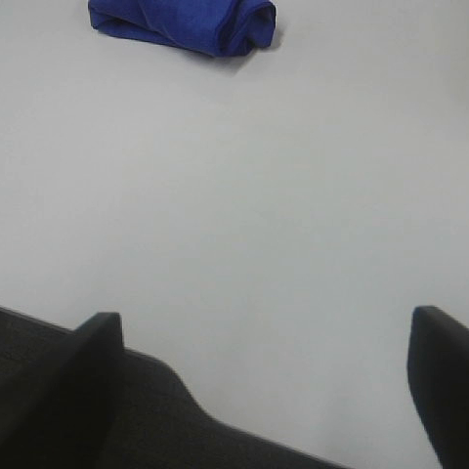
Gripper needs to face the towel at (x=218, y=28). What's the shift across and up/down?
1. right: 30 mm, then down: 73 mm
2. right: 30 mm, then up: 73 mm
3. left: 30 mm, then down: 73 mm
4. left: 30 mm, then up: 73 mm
4
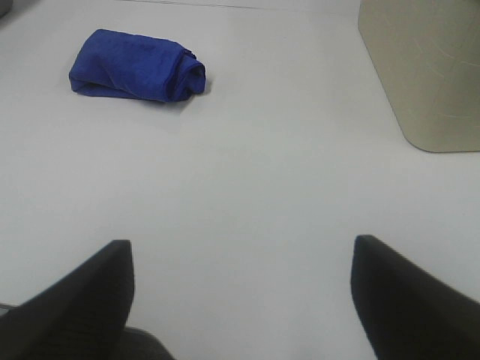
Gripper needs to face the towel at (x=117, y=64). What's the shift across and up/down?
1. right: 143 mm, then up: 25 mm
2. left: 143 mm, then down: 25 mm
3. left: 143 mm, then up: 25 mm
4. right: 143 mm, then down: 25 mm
3
